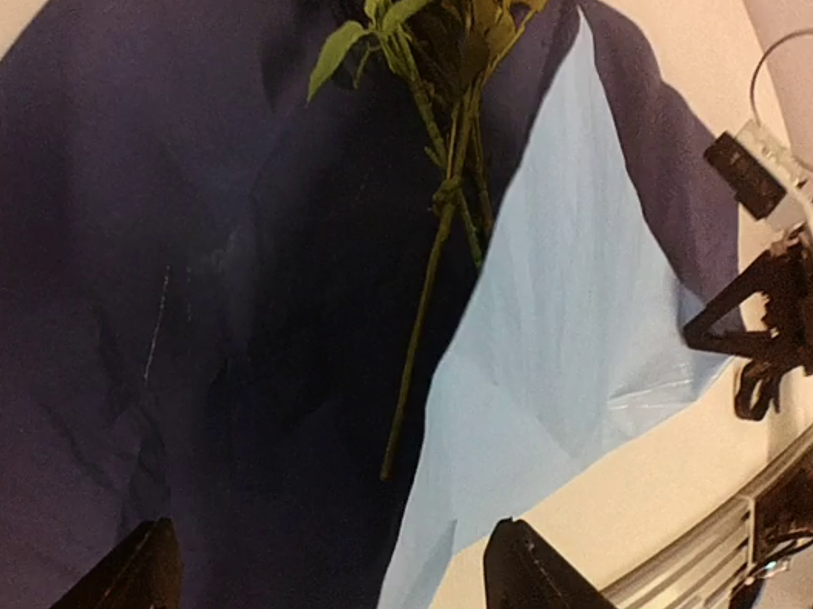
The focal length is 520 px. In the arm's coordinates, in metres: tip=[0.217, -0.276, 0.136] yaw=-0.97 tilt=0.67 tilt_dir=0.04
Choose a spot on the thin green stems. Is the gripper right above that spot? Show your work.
Thin green stems: pixel (442, 229)
Spot straight below the gripper: (219, 428)
Offset right in the image ≈ 0.116 m
Offset up in the image ≈ 0.098 m
Image right, in the arm's axes = (cos(yaw), sin(yaw)) = (cos(-0.97), sin(-0.97)) = (0.565, -0.825)
Image up, in the arm's axes = (-sin(yaw), cos(yaw)) = (0.825, 0.565)
Move = offset right * image right + offset up * image up = 0.116 * (0.565, -0.825) + 0.098 * (0.825, 0.565) = (0.146, -0.040) m
Goal = tip + move = (0.217, -0.276) + (0.146, -0.040) = (0.363, -0.316) m
Distance to move = sqrt(0.146^2 + (-0.040)^2) = 0.151 m
Lined up (within 0.02 m)? 0.151 >= 0.02, so no
